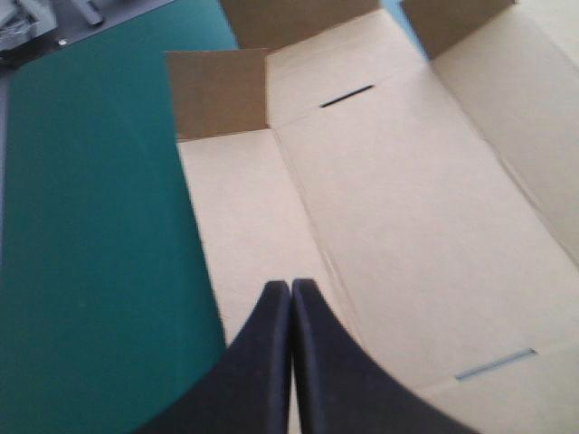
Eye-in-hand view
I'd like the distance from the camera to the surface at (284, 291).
~10.8 cm

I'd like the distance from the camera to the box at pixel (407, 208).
~39.2 cm

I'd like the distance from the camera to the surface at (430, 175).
~40.0 cm

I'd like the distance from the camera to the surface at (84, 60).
~61.9 cm

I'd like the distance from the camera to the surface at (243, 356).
~8.0 cm

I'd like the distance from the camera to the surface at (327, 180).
~42.7 cm

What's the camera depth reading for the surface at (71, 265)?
~46.2 cm

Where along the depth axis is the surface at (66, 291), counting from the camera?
~44.9 cm

